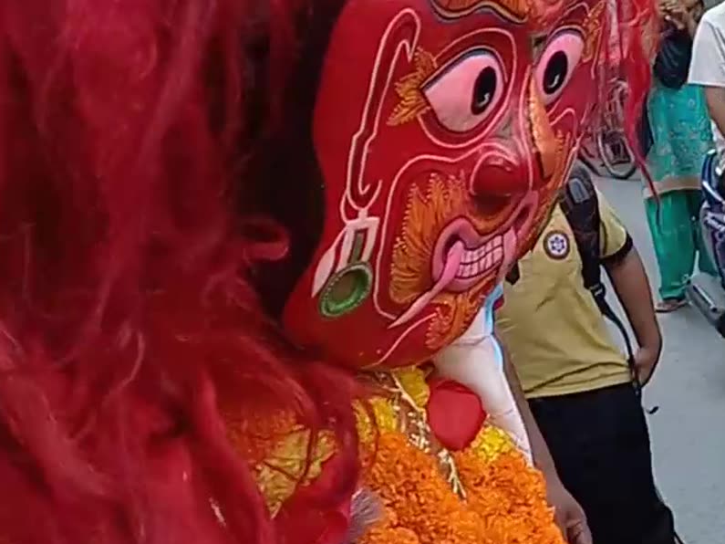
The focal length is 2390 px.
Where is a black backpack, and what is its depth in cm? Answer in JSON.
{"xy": [591, 246], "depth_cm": 462.7}
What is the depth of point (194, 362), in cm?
263.3
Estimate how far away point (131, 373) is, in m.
2.586
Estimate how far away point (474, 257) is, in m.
2.793
